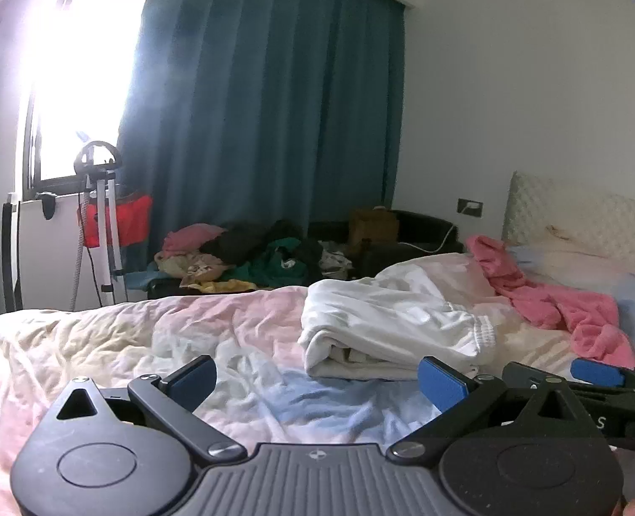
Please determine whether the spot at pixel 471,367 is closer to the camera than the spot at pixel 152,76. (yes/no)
Yes
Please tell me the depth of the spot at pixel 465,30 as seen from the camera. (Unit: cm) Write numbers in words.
One hundred thirty-five centimetres
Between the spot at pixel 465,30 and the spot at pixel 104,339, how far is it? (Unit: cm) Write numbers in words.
Two hundred eighteen centimetres
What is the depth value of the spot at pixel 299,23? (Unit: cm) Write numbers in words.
One hundred forty-eight centimetres
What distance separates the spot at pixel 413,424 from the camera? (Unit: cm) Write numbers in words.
Forty centimetres
